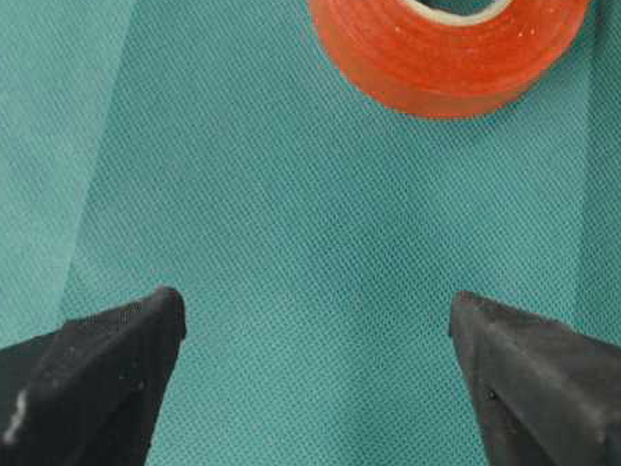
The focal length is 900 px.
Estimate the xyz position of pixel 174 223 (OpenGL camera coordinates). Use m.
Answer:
(-0.035, 0.002, -0.233)

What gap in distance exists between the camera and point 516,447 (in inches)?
4.96

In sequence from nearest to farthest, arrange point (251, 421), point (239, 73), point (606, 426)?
point (606, 426)
point (251, 421)
point (239, 73)

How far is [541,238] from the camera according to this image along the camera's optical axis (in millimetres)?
241

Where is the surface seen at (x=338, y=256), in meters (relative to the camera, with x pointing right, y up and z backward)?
(0.007, -0.006, -0.235)

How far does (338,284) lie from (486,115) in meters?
0.063

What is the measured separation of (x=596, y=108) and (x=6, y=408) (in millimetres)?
200

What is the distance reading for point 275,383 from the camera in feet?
0.741

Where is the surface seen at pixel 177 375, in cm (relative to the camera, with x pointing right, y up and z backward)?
(-3.3, -3.6, -22.4)

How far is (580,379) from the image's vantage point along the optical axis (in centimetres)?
10.2

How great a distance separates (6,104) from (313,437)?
116 mm

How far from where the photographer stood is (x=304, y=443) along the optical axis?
22.3cm

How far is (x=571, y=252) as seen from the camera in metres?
0.241

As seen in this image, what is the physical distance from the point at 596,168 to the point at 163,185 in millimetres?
117

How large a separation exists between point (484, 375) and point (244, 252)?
110mm

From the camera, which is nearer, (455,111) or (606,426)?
(606,426)

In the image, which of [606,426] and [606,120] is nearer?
[606,426]

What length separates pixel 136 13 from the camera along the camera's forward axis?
24.5cm

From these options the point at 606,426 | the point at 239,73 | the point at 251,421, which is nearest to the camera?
the point at 606,426

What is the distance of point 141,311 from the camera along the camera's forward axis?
134 mm

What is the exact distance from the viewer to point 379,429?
226 millimetres

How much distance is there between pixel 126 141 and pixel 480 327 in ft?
0.432
